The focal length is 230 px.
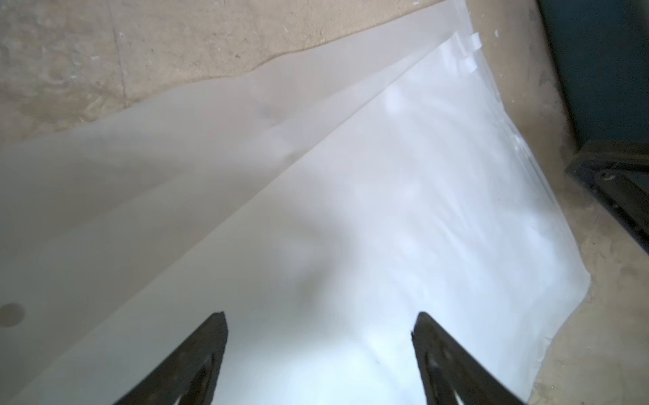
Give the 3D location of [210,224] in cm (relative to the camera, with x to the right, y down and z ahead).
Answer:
(-5.5, 1.2, 11.1)

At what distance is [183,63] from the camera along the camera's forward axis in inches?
4.50

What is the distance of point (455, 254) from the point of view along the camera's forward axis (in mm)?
165

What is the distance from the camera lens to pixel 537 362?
0.200 meters

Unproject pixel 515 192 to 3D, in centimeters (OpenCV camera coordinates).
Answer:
(17.4, -0.5, 20.5)

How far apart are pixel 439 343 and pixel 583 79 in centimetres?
33.9

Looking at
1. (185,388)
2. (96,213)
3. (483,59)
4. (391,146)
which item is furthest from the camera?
(483,59)

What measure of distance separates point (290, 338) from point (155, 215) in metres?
0.088

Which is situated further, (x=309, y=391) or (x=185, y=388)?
(x=309, y=391)

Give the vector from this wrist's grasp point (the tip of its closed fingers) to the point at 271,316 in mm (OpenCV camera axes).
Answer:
(-27, 7, 23)

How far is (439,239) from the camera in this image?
161 millimetres

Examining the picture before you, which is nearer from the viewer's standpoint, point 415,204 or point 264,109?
point 264,109

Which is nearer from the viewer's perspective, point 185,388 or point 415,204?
point 185,388

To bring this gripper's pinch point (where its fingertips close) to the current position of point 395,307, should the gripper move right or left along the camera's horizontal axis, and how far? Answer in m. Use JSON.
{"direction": "right", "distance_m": 0.046}

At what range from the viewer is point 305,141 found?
0.133 m

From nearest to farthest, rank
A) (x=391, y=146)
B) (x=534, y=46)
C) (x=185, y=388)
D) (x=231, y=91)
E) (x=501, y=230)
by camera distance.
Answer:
(x=185, y=388) → (x=231, y=91) → (x=391, y=146) → (x=501, y=230) → (x=534, y=46)

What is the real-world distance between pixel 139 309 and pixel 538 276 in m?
0.301

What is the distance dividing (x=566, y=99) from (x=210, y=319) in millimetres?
413

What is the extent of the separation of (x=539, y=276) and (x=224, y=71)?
0.298 metres

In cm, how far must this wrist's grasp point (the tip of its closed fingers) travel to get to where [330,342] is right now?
4.3

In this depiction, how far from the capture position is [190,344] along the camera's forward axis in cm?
7.5

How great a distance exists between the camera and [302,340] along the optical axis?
123mm

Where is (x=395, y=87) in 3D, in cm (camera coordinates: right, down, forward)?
(5.2, -7.5, 16.2)

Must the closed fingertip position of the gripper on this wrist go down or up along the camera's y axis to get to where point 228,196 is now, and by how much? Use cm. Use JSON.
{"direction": "up", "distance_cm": 5.2}

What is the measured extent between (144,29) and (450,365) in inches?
7.16

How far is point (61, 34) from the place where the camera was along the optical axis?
0.320ft

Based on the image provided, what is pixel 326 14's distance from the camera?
0.493 feet
